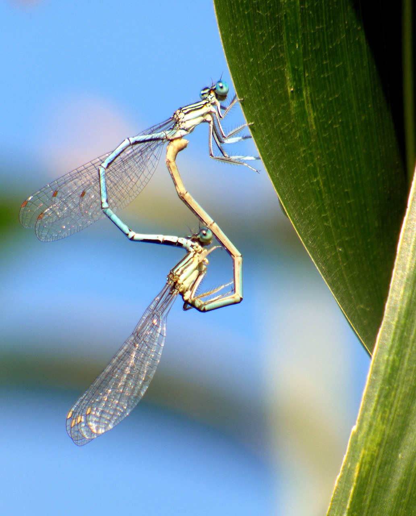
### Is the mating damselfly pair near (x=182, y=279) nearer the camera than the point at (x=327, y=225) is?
No

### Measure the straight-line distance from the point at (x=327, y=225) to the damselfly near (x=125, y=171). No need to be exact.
3 cm

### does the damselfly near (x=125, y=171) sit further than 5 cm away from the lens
Yes

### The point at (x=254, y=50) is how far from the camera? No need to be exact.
5 cm

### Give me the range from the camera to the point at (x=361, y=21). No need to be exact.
5 cm

